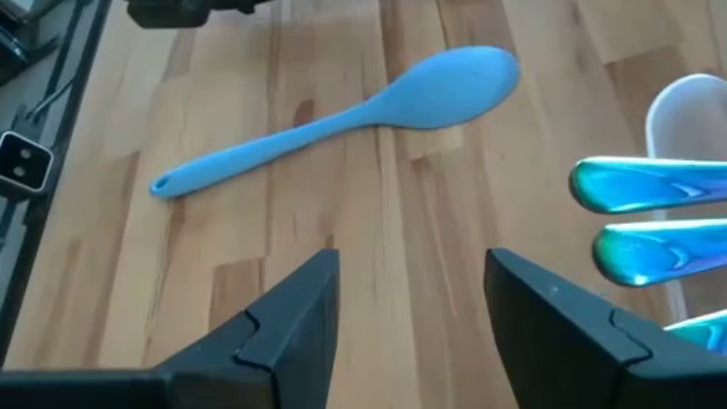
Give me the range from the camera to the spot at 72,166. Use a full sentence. The spot at 72,166 sits 433 millimetres from the camera.
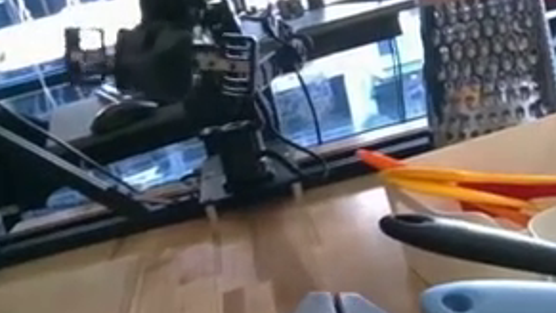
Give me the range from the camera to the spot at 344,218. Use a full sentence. The spot at 344,218 sits 650 millimetres from the camera.
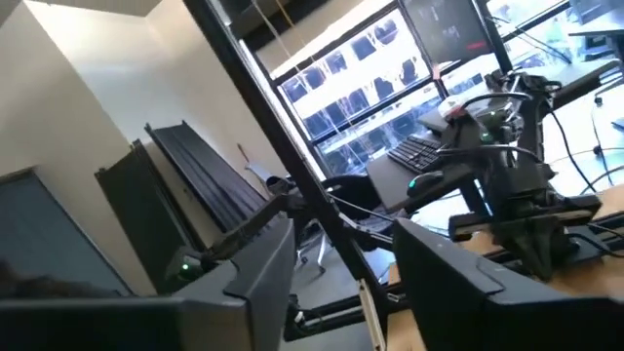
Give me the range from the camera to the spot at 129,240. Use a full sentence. The spot at 129,240 sits 2841 millimetres from the camera.
